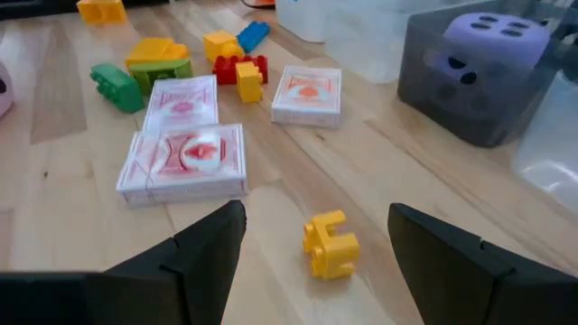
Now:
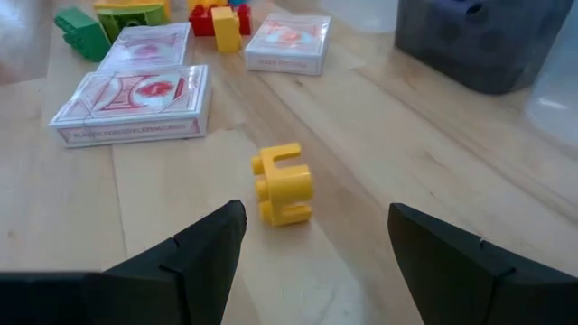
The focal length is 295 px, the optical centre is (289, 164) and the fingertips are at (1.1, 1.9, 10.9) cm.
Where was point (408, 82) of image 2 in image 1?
[414, 135]
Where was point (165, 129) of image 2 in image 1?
[214, 189]
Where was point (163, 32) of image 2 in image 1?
[193, 86]
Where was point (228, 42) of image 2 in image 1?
[252, 95]
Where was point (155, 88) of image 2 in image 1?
[201, 149]
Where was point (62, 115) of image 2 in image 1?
[125, 178]
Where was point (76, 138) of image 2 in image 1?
[136, 199]
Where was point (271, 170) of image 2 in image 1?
[325, 238]
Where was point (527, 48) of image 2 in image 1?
[512, 111]
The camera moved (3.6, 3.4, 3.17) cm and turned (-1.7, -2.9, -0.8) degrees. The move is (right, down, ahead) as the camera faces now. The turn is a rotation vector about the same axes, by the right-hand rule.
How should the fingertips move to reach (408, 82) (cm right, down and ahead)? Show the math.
In image 1: (414, 135)
Lens distortion: small
Corrected for the turn = (414, 135) rotated by (1.7, 2.9, 0.8) degrees = (433, 127)
Shift in y = 127 − 82 = 45 px
Pixels from centre = 127 − 164 = -37 px
Depth = (focal length × move down − pixels from centre × move ahead) ÷ shift = (295 × 3.4 − (-37) × 3.17) ÷ 45 = (1003 − (-117.29)) ÷ 45 = 1120.29 ÷ 45 = 24.9 cm
Right of the camera ≈ 10.2 cm
Down from the camera ≈ -7.0 cm
From the fingertips = (right, down, depth) − fingertips = (10.2, -7.0, 24.9) − (1.1, 1.9, 10.9) = (9.1, -8.9, 14.0) cm
Between the fingers? no
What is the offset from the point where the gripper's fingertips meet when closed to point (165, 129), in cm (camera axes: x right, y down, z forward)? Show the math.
In image 1: (214, 189)
Lens distortion: small
Corrected for the turn = (214, 189) rotated by (1.7, 2.9, 0.8) degrees = (230, 179)
Shift in x = 230 − 165 = 65 px
Pixels from centre = 230 − 289 = -59 px
Depth = (focal length × move right − pixels from centre × move ahead) ÷ shift = (295 × 3.6 − (-59) × 3.17) ÷ 65 = (1062 − (-187.03)) ÷ 65 = 1249.03 ÷ 65 = 19.2 cm
Right of the camera = (x − centre x) × depth ÷ focal length = (165 − 289) × 19.2 ÷ 295 = -8.1 cm
Down from the camera = (y − centre y) × depth ÷ focal length = (129 − 164) × 19.2 ÷ 295 = -2.3 cm
From the fingertips = (right, down, depth) − fingertips = (-8.1, -2.3, 19.2) − (1.1, 1.9, 10.9) = (-9.2, -4.2, 8.3) cm
Between the fingers? no
